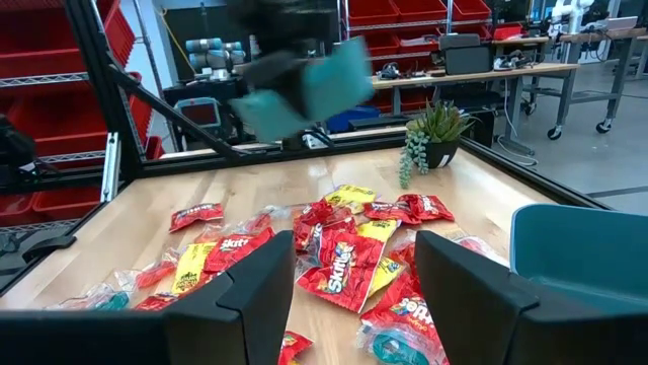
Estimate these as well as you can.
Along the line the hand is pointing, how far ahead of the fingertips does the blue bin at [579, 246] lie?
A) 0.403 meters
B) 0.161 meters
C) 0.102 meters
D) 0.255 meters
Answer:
B
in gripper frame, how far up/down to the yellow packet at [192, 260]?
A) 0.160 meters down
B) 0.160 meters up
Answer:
A
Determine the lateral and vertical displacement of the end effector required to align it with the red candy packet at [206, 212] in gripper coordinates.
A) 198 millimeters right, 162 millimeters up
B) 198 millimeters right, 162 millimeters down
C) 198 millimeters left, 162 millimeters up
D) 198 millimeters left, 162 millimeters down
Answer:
D
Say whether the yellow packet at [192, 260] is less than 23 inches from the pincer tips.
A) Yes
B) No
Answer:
A
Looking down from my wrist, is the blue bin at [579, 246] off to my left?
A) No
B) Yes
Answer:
A
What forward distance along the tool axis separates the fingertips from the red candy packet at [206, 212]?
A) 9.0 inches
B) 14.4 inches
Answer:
B
